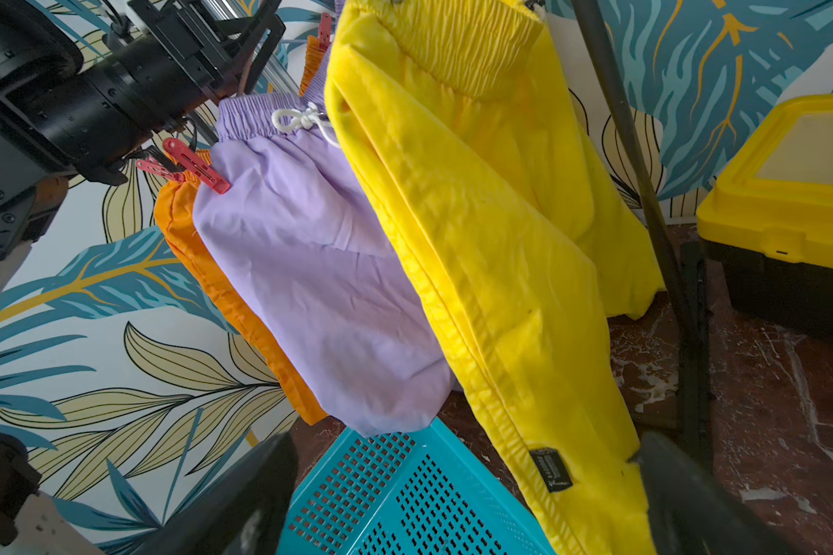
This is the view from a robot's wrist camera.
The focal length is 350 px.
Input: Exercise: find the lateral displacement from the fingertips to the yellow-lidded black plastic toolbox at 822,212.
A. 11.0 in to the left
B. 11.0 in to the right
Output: B.
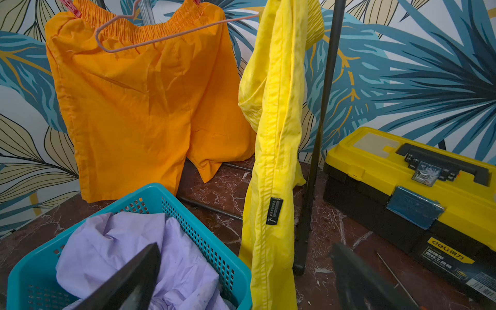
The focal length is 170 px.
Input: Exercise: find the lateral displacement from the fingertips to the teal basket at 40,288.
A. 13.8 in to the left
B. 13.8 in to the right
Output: A.
